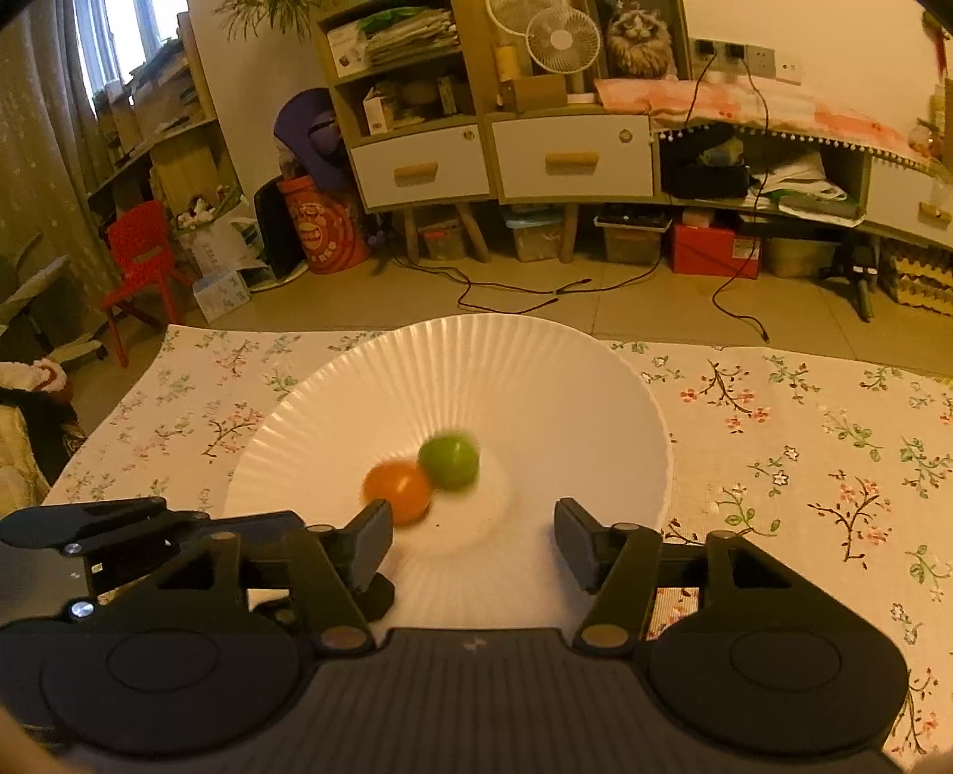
Ignore everything else; how wide is the green fruit at x=448, y=458? No need to be exact.
3 cm.
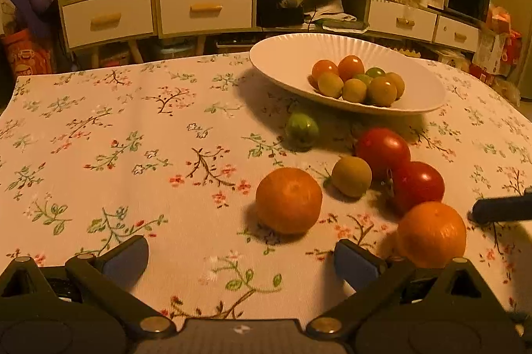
Ignore everything else; how wide is the round fruit at x=288, y=199? No need to be exact.
4 cm.
